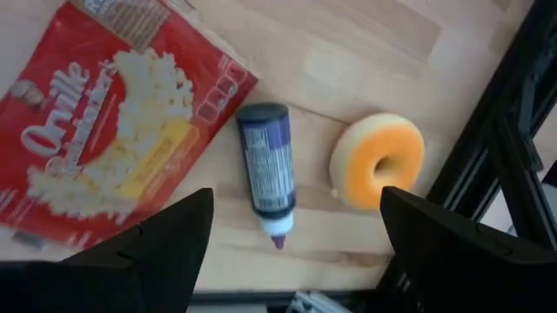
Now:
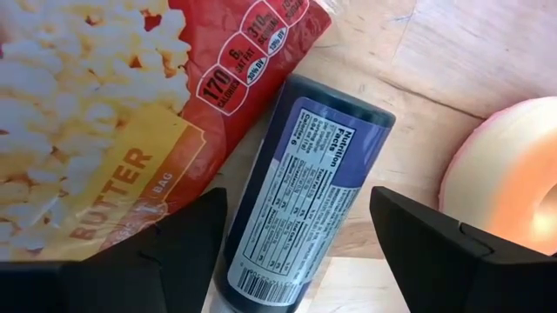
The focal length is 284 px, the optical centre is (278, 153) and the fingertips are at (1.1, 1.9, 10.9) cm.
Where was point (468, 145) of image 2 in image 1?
[340, 138]
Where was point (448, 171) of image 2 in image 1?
[332, 153]
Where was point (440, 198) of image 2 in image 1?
[329, 168]
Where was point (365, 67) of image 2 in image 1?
[280, 99]
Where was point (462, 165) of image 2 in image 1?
[336, 149]
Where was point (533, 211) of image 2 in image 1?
[369, 172]
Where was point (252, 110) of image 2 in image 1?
[221, 121]
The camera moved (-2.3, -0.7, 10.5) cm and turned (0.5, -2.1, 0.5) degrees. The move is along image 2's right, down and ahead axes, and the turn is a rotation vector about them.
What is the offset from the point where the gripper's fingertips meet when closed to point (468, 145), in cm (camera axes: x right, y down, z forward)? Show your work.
Same point in image 1: (340, 138)
Lens distortion: small
With the camera's turn undone = (340, 138) rotated by (-0.5, 2.1, -0.5) degrees = (351, 140)
Parallax in x = 351 - 468 = -117 px
Pixels from centre = 351 - 278 = 73 px
Depth = (focal length × move right - pixels from centre × move ahead) / parallax = (284 × (-2.3) - 73 × 10.5) / (-117) = (-653.2 - 766.5) / (-117) = -1419.7 / (-117) = 12.1 cm
Right of the camera = (x - centre x) × depth / focal length = (468 - 278) × 12.1 / 284 = 8.1 cm
Down from the camera = (y - centre y) × depth / focal length = (145 - 153) × 12.1 / 284 = -0.3 cm
From the fingertips = (right, down, depth) - fingertips = (8.1, -0.3, 12.1) - (1.1, 1.9, 10.9) = (7.0, -2.2, 1.2) cm
If I closed now, would that point be between the fingertips? no
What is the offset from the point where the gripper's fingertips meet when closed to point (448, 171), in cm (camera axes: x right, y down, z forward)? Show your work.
Same point in image 1: (332, 153)
Lens distortion: small
With the camera's turn undone = (332, 153) rotated by (-0.5, 2.1, -0.5) degrees = (343, 155)
Parallax in x = 343 - 448 = -105 px
Pixels from centre = 343 - 278 = 65 px
Depth = (focal length × move right - pixels from centre × move ahead) / parallax = (284 × (-2.3) - 65 × 10.5) / (-105) = (-653.2 - 682.5) / (-105) = -1335.7 / (-105) = 12.7 cm
Right of the camera = (x - centre x) × depth / focal length = (448 - 278) × 12.7 / 284 = 7.6 cm
Down from the camera = (y - centre y) × depth / focal length = (171 - 153) × 12.7 / 284 = 0.8 cm
From the fingertips = (right, down, depth) - fingertips = (7.6, 0.8, 12.7) - (1.1, 1.9, 10.9) = (6.5, -1.1, 1.8) cm
If I closed now, would that point be between the fingertips? no
